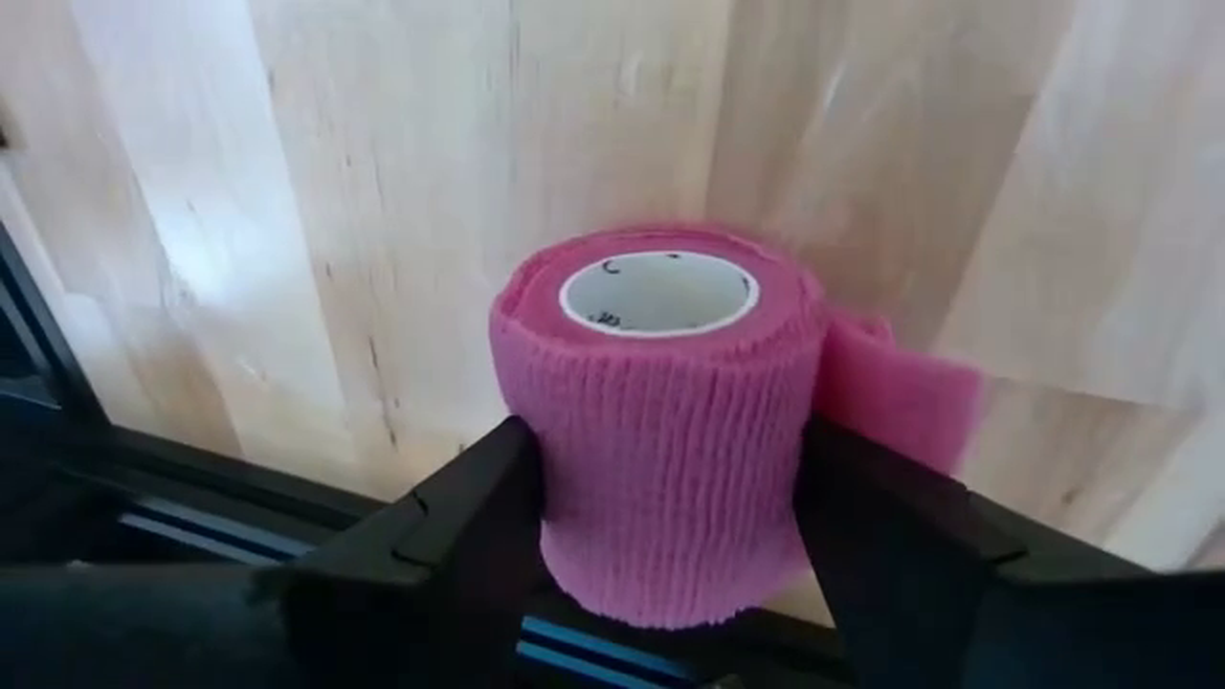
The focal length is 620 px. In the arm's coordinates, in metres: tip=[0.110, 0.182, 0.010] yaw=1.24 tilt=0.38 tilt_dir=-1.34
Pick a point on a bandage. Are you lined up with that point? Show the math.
Bandage: at (659, 450)
Spot straight below the gripper: (668, 447)
Error right in the picture ~ 0.001 m
Error up in the picture ~ 0.014 m
Picture right, in the arm's axes = (cos(yaw), sin(yaw)) = (cos(1.24), sin(1.24)) = (0.325, 0.946)
Picture up, in the arm's axes = (-sin(yaw), cos(yaw)) = (-0.946, 0.325)
Move = error right * picture right + error up * picture up = 0.001 * (0.325, 0.946) + 0.014 * (-0.946, 0.325) = (-0.013, 0.005) m
New position = tip + move = (0.110, 0.182) + (-0.013, 0.005) = (0.097, 0.187) m
Length of the move = sqrt((-0.013)**2 + 0.005**2) = 0.014 m
Lined up (within 0.02 m)? 0.014 < 0.02, so yes
